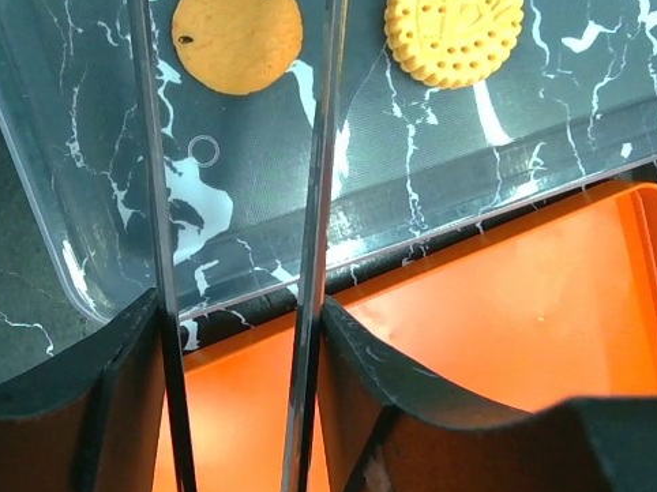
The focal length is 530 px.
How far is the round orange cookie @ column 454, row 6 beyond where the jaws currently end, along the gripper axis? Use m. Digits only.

0.092

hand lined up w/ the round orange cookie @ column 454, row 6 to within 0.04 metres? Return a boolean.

False

